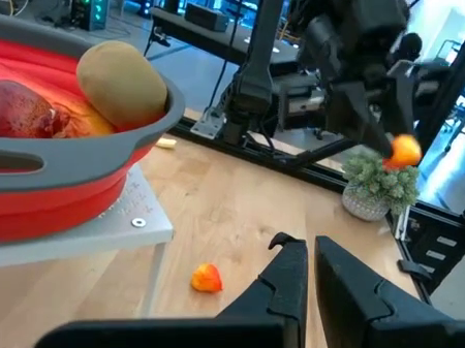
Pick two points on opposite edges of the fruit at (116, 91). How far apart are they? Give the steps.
Actual size ≈ 4.6 cm
Opposite edges: (98, 110), (147, 61)
Size in pixels = √((147 - 98)² + (110 - 61)²) = 69 px
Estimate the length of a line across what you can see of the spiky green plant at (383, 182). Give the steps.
Actual size ≈ 14.2 cm
Opposite edges: (343, 168), (418, 195)
Size in pixels = √((418 - 343)² + (195 - 168)²) = 80 px
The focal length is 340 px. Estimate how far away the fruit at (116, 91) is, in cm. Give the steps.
Depth = focal length · actual size / size in pixels = 340 · 4.6 / 69 = 22.7 cm
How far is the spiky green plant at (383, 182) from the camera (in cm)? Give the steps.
Depth = focal length · actual size / size in pixels = 340 · 14.2 / 80 = 60.4 cm
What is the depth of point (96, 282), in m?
0.34
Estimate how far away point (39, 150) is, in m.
0.12
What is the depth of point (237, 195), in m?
0.57
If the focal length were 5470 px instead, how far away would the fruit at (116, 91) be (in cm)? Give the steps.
Depth = focal length · actual size / size in pixels = 5470 · 4.6 / 69 = 364.7 cm
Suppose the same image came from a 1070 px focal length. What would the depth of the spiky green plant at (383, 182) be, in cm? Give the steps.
Depth = focal length · actual size / size in pixels = 1070 · 14.2 / 80 = 189.9 cm
